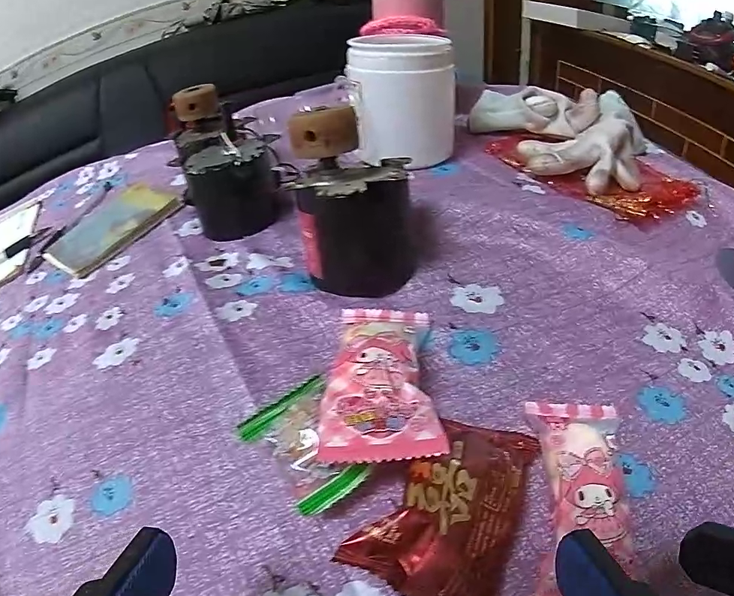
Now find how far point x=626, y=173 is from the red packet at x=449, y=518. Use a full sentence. The 3D distance between the red packet at x=449, y=518 and point x=626, y=173 comes to 33.4 cm.
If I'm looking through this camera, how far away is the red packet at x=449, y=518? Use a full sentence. From the viewpoint of this photo, the red packet at x=449, y=518 is 12.6 cm away.
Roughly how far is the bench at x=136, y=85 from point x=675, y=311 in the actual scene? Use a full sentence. Point x=675, y=311 lies at a distance from the bench at x=136, y=85 of about 134.2 cm.
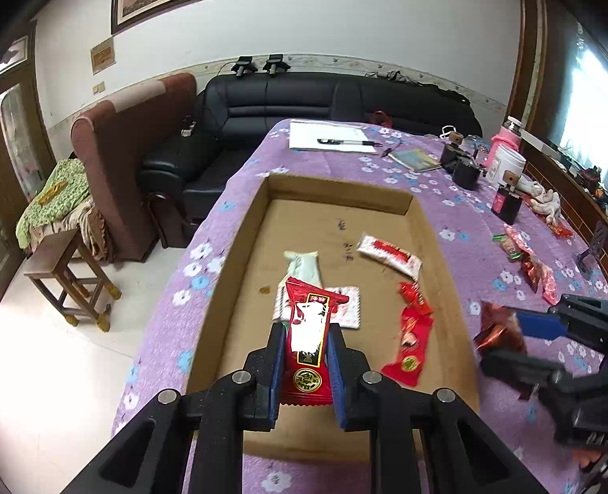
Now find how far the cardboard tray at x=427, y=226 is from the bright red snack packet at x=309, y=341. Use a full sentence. The 3D distance between the bright red snack packet at x=309, y=341 and the cardboard tray at x=427, y=226 comes to 22.8 cm.
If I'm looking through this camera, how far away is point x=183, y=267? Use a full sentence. From the viewpoint of this photo, point x=183, y=267 is 24.0 cm away.
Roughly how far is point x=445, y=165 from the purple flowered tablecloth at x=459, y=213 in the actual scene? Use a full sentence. The purple flowered tablecloth at x=459, y=213 lies at a distance from point x=445, y=165 of about 19.1 cm.
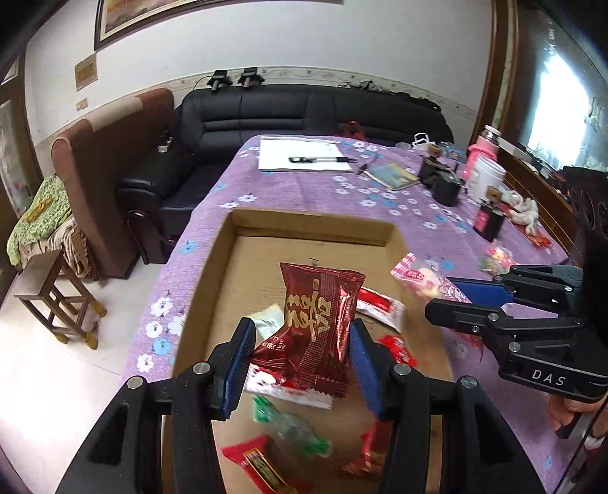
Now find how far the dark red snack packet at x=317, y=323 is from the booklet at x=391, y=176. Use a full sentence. The 3D distance between the booklet at x=391, y=176 and the dark red snack packet at x=317, y=323 comes to 43.1 cm.
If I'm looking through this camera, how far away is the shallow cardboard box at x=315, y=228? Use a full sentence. From the viewpoint of this photo, the shallow cardboard box at x=315, y=228 is 27.8 cm away.
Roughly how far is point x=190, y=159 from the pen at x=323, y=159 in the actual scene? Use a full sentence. The pen at x=323, y=159 lies at a distance from point x=190, y=159 of about 108.4 cm.
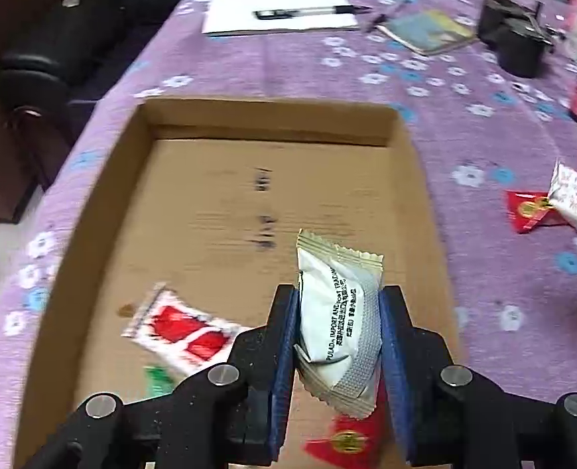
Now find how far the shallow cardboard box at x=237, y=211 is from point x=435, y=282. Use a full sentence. The 3D distance between point x=435, y=282 and the shallow cardboard box at x=237, y=211 comes to 13.7 cm.
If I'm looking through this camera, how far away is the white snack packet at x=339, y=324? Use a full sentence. From the viewpoint of this photo, the white snack packet at x=339, y=324 is 11.4 cm away.
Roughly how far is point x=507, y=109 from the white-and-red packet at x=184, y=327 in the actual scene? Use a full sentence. The white-and-red packet at x=184, y=327 lies at a distance from point x=507, y=109 of about 34.6 cm.
